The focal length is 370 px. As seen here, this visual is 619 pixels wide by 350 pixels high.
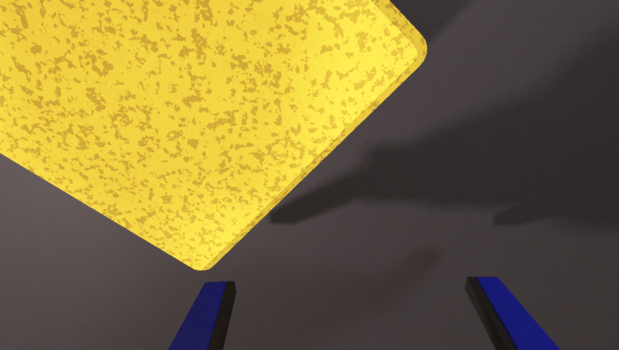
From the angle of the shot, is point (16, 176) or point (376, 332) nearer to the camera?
point (16, 176)

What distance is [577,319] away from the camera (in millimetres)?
147

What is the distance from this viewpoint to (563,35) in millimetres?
95

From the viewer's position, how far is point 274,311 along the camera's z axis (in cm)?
15.0

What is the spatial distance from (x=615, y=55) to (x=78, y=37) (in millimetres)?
123

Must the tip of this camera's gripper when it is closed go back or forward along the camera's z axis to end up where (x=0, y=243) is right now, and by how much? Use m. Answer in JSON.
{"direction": "forward", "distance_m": 0.028}

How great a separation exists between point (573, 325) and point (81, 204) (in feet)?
0.62

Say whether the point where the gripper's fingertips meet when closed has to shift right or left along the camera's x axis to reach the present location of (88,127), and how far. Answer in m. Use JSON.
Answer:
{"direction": "left", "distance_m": 0.052}

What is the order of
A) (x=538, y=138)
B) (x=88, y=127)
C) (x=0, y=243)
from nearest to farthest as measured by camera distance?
(x=88, y=127) < (x=538, y=138) < (x=0, y=243)

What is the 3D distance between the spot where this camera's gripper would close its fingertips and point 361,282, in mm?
34

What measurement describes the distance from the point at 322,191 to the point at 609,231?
0.10 m

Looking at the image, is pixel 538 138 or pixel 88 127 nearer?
pixel 88 127

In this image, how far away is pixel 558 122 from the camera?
10.6 cm

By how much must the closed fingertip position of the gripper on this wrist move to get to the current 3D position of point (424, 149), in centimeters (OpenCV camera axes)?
(2.3, -4.0, 0.3)

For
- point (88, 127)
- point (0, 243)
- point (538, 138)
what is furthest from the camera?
point (0, 243)

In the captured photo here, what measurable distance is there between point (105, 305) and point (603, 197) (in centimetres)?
18.5

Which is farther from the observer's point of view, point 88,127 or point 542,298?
point 542,298

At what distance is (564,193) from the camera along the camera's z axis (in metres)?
0.12

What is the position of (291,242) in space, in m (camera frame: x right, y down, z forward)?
(-0.006, 0.024, 0.131)

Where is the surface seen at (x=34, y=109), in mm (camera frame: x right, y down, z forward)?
(-49, -12, 67)

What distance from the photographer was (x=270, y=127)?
2.64 inches

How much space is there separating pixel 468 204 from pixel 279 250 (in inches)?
2.61

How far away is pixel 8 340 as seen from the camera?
0.16 metres

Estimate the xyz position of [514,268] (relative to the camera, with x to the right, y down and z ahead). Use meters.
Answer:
(0.074, 0.034, 0.134)

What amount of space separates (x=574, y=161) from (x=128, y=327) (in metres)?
0.18

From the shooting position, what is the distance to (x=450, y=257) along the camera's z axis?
0.13 meters

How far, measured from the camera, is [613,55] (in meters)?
0.10
